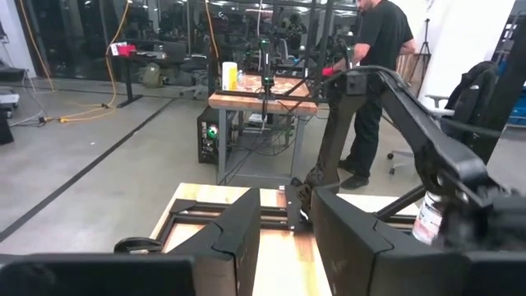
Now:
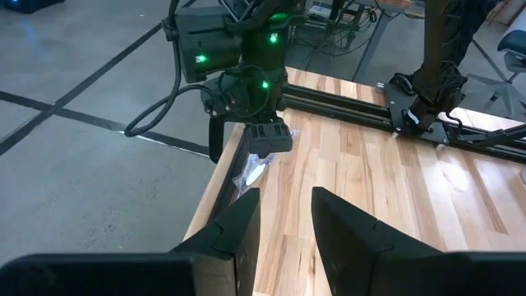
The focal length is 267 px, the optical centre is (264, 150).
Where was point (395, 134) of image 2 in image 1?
[291, 232]
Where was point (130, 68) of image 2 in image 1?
[75, 196]
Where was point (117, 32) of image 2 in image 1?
[66, 162]
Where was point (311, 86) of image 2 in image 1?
[220, 200]
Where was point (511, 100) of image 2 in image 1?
hidden
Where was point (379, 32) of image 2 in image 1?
[300, 134]
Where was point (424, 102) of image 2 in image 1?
[306, 200]
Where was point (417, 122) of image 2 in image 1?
[307, 218]
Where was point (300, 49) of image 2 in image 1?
[238, 155]
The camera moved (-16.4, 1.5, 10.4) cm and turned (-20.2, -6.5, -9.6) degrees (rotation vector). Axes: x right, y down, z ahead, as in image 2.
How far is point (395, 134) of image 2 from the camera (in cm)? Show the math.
Same point in image 1: (291, 232)
Lens distortion: small
Corrected for the turn = (291, 232) rotated by (20.2, 6.5, 9.6) degrees = (314, 142)
Parallax in x = 314 − 395 = -81 px
Pixels from centre = 314 − 264 = 50 px
Depth = (focal length × move right − pixels from centre × move ahead) ÷ parallax = (267 × (-16.4) − 50 × 10.4) ÷ (-81) = (-4378.8 − 520) ÷ (-81) = -4898.8 ÷ (-81) = 60.5 cm
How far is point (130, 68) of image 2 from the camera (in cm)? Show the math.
Same point in image 1: (75, 196)
Lens distortion: small
Corrected for the turn = (75, 196) rotated by (20.2, 6.5, 9.6) degrees = (117, 73)
Parallax in x = 117 − 130 = -13 px
Pixels from centre = 117 − 264 = -147 px
Depth = (focal length × move right − pixels from centre × move ahead) ÷ parallax = (267 × (-16.4) − (-147) × 10.4) ÷ (-13) = (-4378.8 − (-1528.8)) ÷ (-13) = -2850 ÷ (-13) = 219.2 cm
